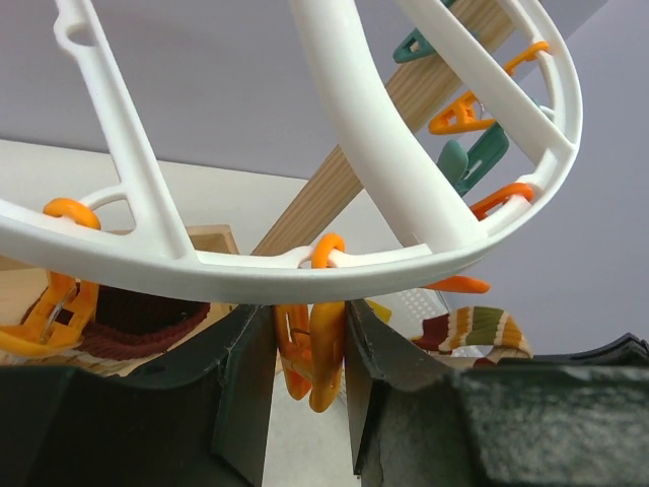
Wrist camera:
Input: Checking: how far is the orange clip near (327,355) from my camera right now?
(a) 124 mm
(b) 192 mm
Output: a
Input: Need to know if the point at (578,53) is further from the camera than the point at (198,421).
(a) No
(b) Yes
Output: b
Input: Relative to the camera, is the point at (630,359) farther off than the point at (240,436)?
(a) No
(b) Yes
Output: b
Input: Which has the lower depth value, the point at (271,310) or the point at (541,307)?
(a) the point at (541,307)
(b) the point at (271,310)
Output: b
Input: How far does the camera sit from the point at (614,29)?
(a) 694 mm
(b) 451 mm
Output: a
